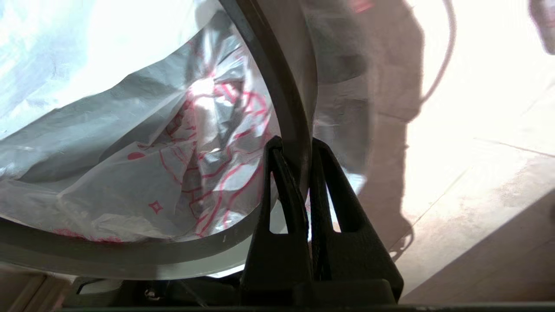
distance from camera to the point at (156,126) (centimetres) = 22.9
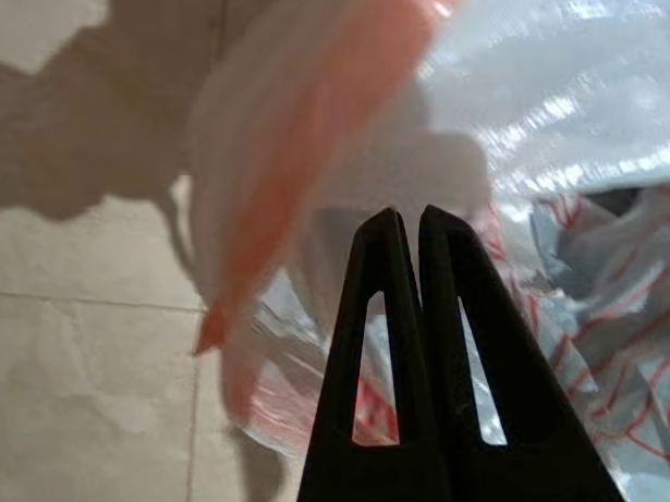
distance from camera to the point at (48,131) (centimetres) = 46.0
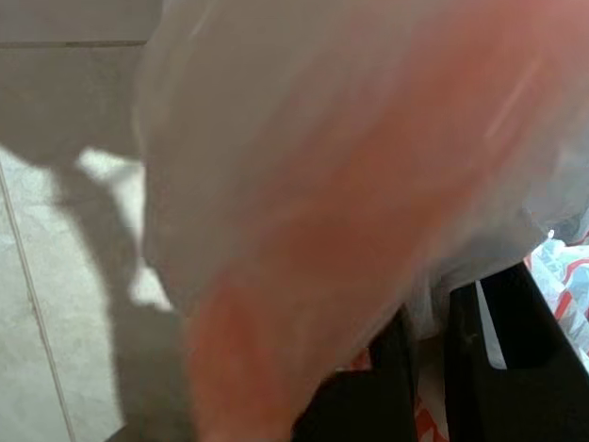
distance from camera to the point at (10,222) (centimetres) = 40.8
